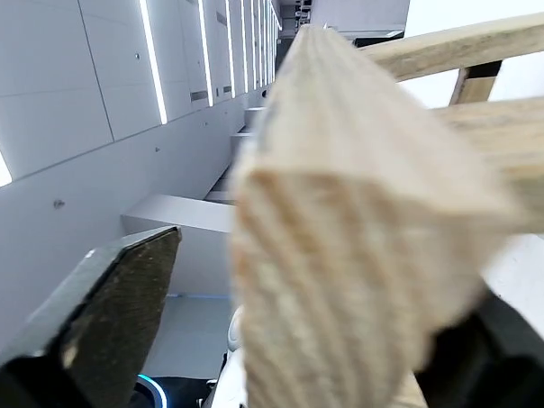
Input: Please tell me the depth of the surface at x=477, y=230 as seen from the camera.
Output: 4cm
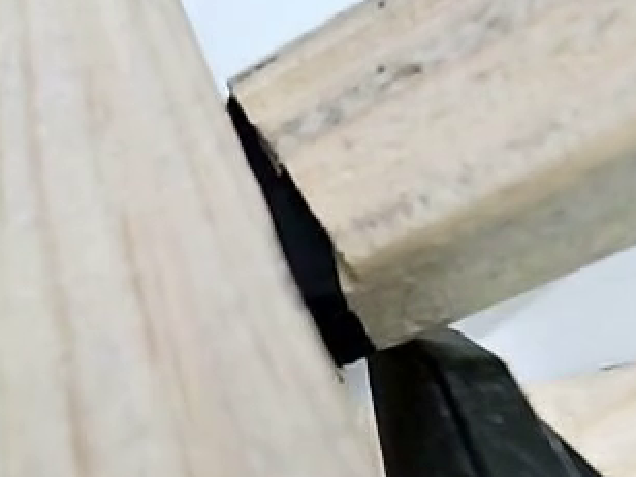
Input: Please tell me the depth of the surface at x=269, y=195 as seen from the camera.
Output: 7cm
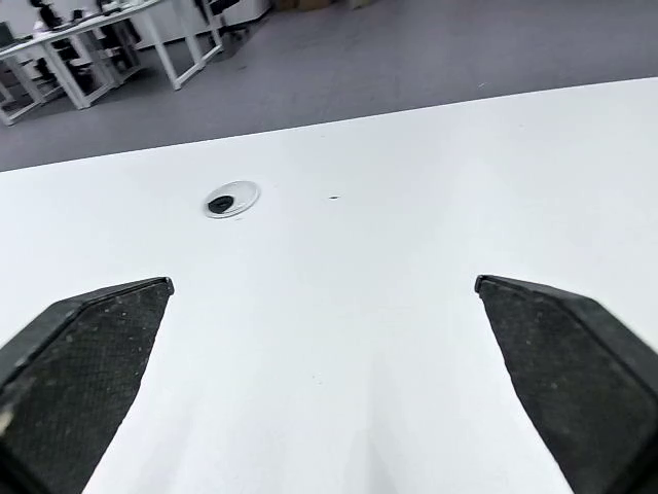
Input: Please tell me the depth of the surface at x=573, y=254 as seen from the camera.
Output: 21cm
